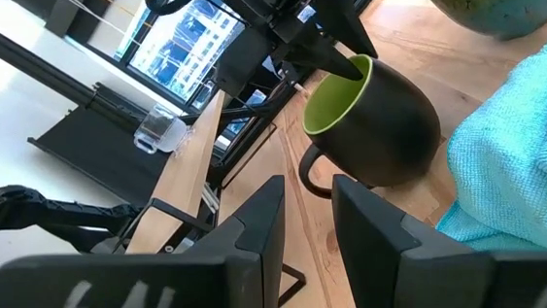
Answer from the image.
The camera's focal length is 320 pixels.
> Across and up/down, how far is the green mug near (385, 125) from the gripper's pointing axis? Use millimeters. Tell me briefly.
Move the gripper 72 mm right and 28 mm down.
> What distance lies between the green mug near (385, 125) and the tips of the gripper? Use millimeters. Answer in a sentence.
Right now, the green mug near (385, 125) is 165 mm from the gripper tips.
